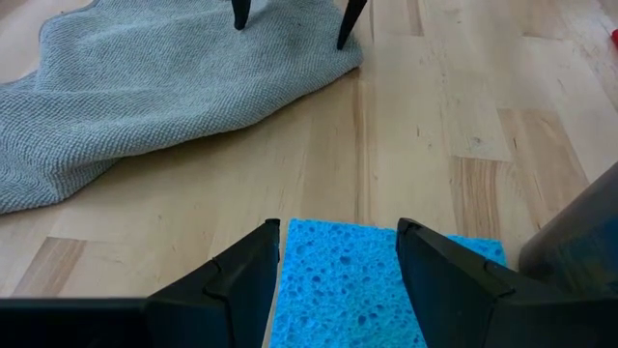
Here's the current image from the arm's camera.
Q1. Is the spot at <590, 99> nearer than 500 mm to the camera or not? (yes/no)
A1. yes

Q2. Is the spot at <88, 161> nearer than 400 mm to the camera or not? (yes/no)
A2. yes

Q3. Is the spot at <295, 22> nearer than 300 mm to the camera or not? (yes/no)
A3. yes

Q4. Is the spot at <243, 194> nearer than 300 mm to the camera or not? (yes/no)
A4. yes

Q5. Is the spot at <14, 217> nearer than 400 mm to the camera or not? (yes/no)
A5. yes

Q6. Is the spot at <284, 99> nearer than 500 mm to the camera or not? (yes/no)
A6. yes

